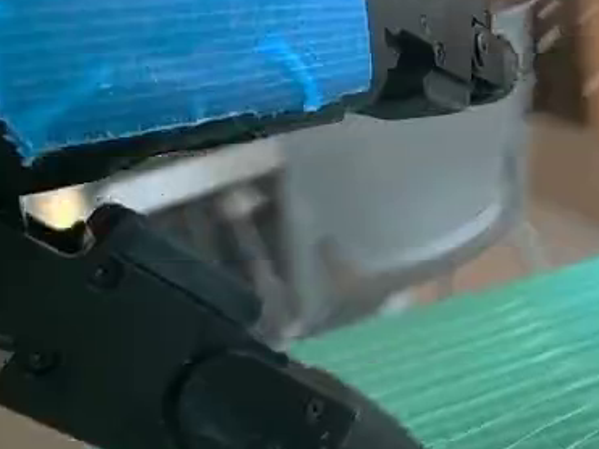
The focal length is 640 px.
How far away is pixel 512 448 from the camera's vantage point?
0.942 ft

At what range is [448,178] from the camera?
926 mm

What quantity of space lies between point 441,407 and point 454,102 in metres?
0.239

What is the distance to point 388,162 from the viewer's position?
88.7cm

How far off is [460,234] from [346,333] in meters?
0.598

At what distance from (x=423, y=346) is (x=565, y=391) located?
9.1 cm

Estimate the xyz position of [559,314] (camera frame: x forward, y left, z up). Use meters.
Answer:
(0.372, -0.158, -0.055)

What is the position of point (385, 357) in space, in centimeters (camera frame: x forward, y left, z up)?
(37.8, -5.2, -8.0)

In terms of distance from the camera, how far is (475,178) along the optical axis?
0.942m

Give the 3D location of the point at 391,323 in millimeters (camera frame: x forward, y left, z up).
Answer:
(410, -60, -65)

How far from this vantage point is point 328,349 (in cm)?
40.2

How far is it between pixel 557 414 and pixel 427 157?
0.636 metres

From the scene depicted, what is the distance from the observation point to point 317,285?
917 mm

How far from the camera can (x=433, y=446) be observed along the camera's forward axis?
11.88 inches

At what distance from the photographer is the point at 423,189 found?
0.920 m

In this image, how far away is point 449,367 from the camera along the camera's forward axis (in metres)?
0.354
